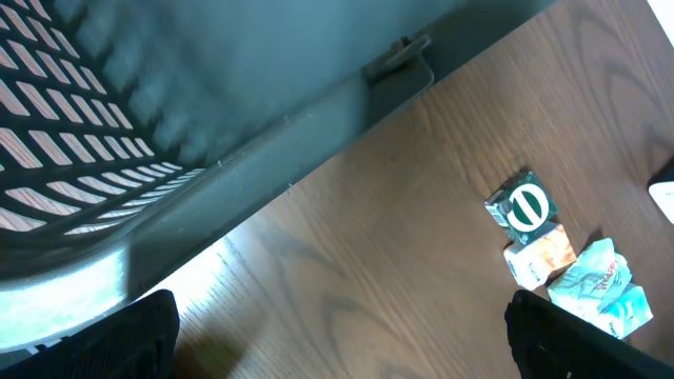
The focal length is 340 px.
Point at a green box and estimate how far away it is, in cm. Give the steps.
Position in the image: (520, 205)
Opposite edges: (504, 183), (542, 233)
Size in pixels = √((542 − 504)² + (233 − 183)²) = 63 px
True size ≈ 7.4 cm
Distance = focal length × true size ÷ size in pixels = 340 × 7.4 ÷ 63 = 39.9 cm
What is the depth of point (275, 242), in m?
0.372
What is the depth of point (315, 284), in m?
0.383
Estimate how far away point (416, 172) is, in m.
0.397
